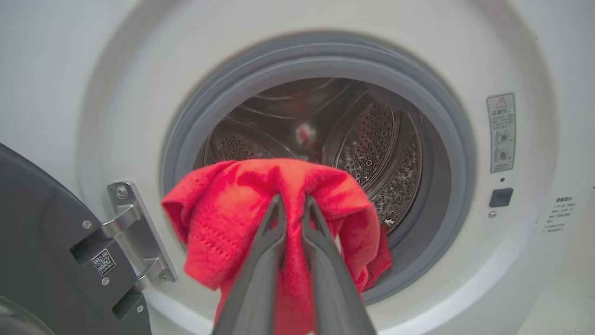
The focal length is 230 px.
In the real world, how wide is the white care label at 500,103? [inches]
0.9 inches
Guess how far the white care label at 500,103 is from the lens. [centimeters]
18.0 centimeters
